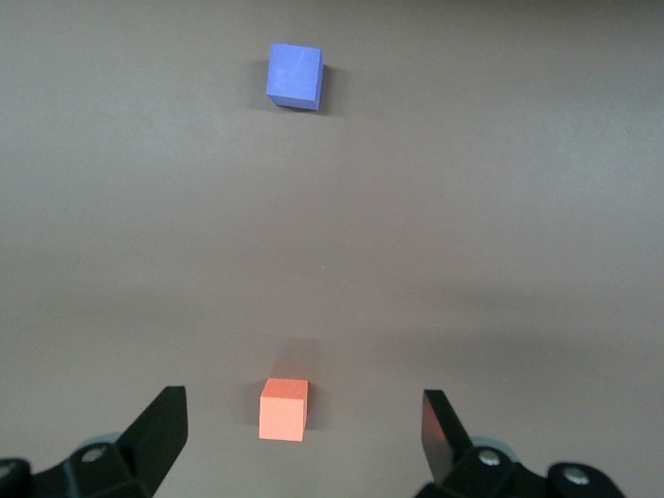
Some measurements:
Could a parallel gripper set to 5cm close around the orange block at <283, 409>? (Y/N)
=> N
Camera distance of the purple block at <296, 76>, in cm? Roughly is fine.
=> 48cm
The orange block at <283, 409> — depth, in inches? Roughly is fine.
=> 22in
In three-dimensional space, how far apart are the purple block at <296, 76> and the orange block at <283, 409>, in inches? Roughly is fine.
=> 17in
